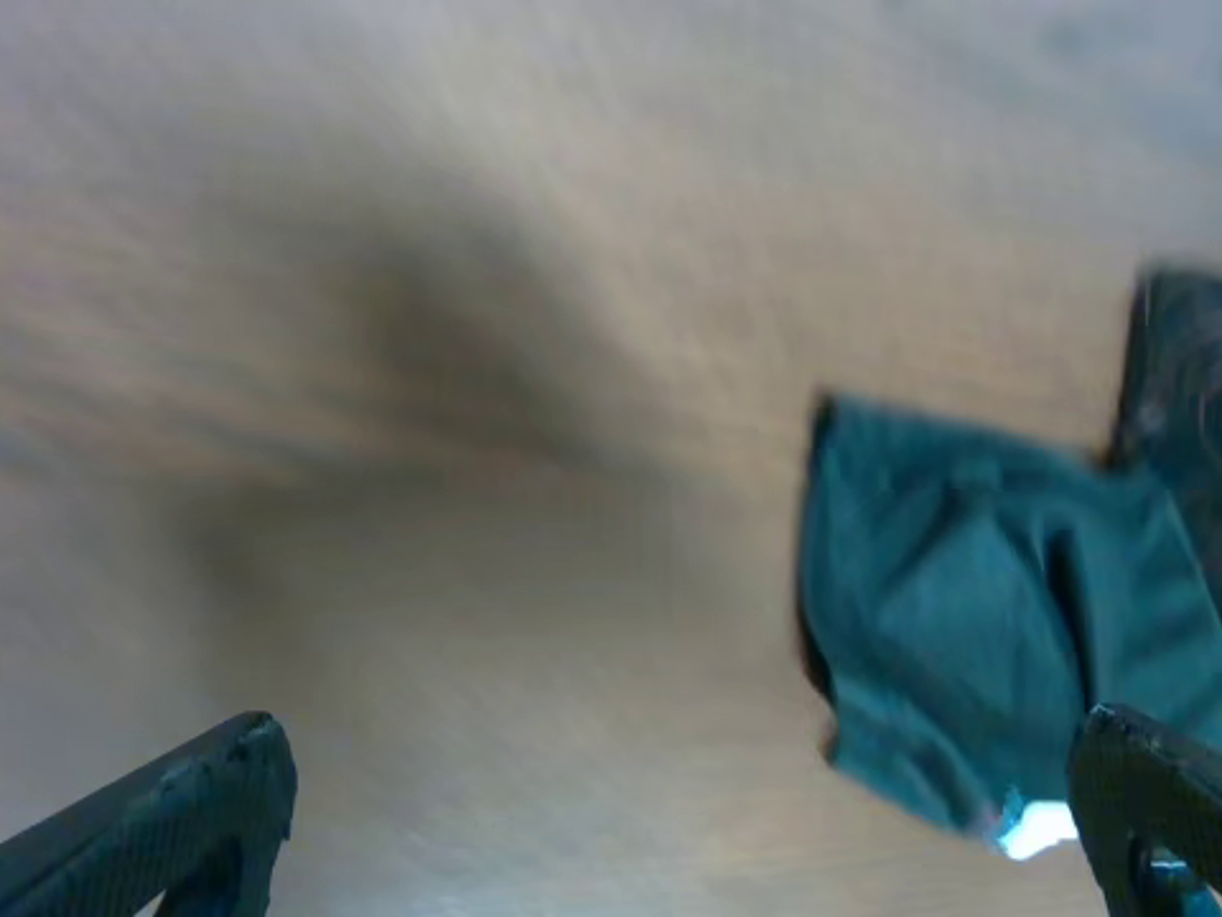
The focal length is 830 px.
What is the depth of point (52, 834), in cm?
6.4
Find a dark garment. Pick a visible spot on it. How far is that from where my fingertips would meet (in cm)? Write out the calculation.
Where the fingertips would meet: pixel (676, 752), depth ≈ 9.5 cm
Dark garment: pixel (1009, 610), depth ≈ 28.7 cm
Forward = object depth - fingertip depth = 28.7 - 9.5 = 19.2 cm
Right of the fingertips ≈ 11.4 cm
Down from the fingertips ≈ 1.9 cm
Distance = sqrt(forward^2 + right^2 + down^2) = sqrt(19.2^2 + 11.4^2 + 1.9^2) = 22.4 cm
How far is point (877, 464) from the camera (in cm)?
28.6
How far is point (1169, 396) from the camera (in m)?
0.359
